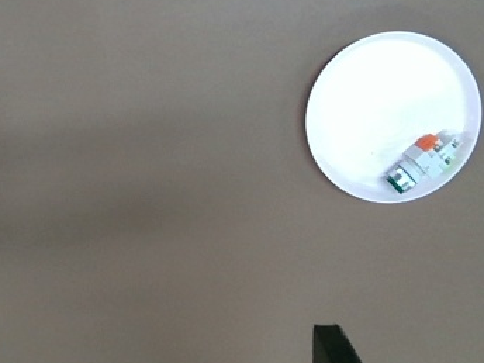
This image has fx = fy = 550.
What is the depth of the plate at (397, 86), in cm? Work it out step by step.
True span ~ 18.4 cm
Opposite edges: (354, 194), (432, 38)
Apparent span = sqrt((432 - 354)**2 + (194 - 38)**2) = 174 px
Distance = focal length * true span / apparent span = 550 * 18.4 / 174 = 58.2 cm
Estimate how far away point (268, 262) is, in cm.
63.2
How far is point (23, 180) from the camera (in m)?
0.629
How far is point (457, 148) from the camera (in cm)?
58.0
